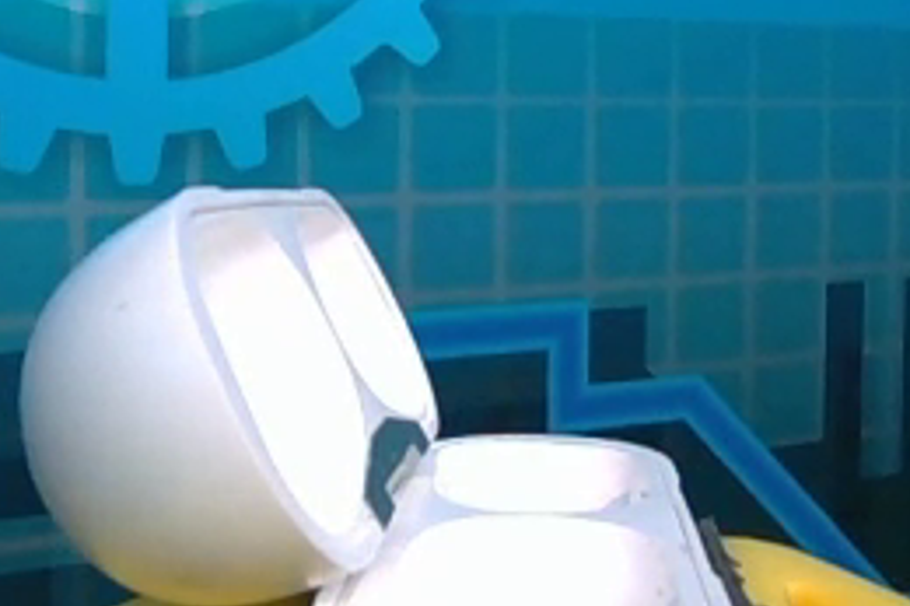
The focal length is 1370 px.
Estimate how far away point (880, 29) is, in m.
0.576
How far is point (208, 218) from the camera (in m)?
0.080
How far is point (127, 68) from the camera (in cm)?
43.8
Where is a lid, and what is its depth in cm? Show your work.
Location: (229, 394)
Edge pixels: (134, 225), (314, 585)
Apparent size = sqrt((314 - 134)**2 + (585 - 225)**2) = 402 px
True size ~ 2.0 cm
Depth = focal length * true size / apparent size = 1370 * 2.0 / 402 = 6.8 cm
